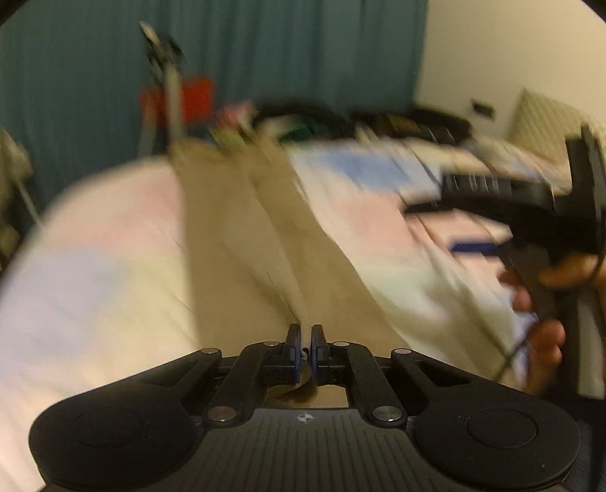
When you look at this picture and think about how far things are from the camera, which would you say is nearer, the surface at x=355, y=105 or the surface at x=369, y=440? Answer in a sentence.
It looks like the surface at x=369, y=440 is nearer.
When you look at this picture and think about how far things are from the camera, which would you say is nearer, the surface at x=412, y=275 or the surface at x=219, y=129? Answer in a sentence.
It looks like the surface at x=412, y=275 is nearer.
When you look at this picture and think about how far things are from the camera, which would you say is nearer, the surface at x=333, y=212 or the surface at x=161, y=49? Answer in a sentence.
It looks like the surface at x=333, y=212 is nearer.
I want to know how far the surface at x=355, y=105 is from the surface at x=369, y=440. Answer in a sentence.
I'd say 2.003 metres.
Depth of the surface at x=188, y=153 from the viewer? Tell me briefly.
Roughly 0.520 metres from the viewpoint.
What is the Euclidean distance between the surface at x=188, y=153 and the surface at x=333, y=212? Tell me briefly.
~0.326 metres
